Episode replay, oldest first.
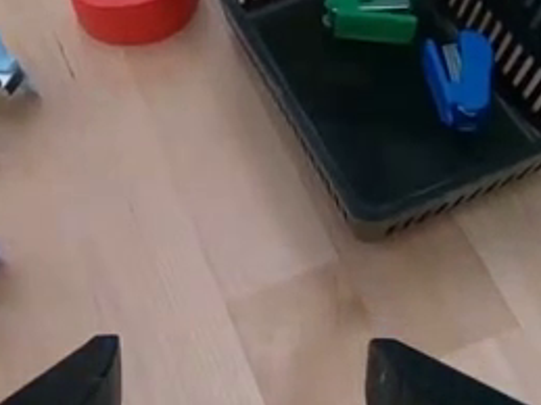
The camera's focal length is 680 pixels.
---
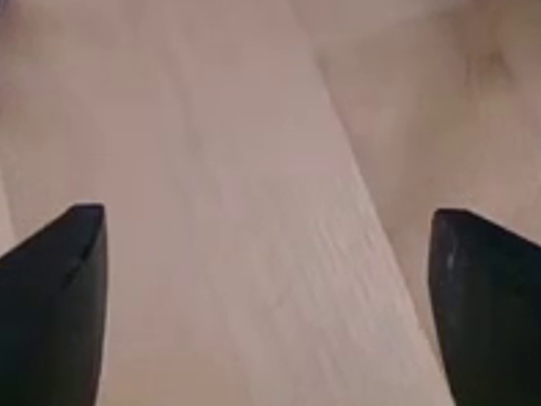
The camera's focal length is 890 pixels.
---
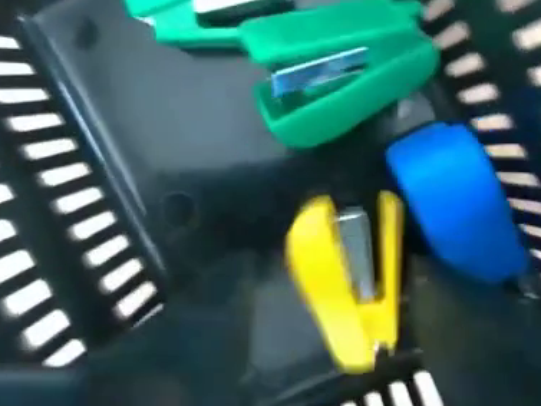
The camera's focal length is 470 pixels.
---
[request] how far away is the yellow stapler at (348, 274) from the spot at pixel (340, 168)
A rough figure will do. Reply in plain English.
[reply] Close to 1 inch.
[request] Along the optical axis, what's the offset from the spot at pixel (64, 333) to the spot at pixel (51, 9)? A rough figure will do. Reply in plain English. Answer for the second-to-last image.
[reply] by 7 inches
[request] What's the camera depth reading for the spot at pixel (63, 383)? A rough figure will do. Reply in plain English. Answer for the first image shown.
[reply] Approximately 3 inches.
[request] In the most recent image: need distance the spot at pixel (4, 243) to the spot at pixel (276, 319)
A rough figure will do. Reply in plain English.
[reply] Looks like 3 inches.
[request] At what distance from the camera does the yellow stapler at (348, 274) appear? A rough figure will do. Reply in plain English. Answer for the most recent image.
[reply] It's roughly 4 inches from the lens.
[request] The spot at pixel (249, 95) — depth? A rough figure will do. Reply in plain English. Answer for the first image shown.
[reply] Estimated at 12 inches.
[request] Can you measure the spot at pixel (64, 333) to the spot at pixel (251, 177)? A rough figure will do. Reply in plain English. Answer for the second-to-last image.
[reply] Roughly 6 inches.
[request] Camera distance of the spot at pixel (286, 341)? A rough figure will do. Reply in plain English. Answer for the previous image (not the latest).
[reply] It's roughly 9 inches from the lens.
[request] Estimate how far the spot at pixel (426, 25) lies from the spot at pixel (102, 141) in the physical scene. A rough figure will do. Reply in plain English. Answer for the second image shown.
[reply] I get 4 inches.
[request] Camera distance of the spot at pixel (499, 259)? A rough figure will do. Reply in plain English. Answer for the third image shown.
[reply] About 4 inches.
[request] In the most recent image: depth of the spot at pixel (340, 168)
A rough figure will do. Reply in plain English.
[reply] I'd say 5 inches.
